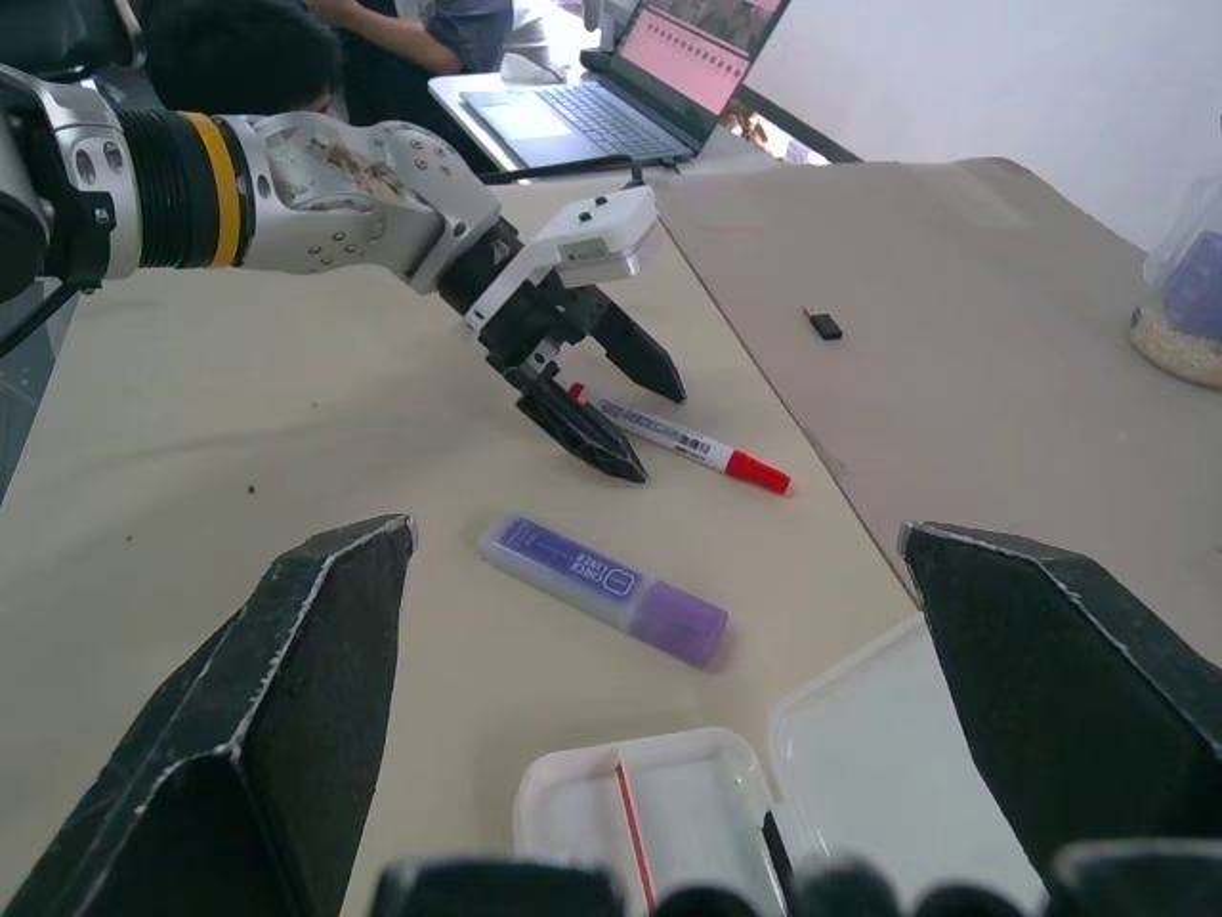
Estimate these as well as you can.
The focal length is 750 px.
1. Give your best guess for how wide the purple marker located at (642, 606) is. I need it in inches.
It's about 1.0 inches across.
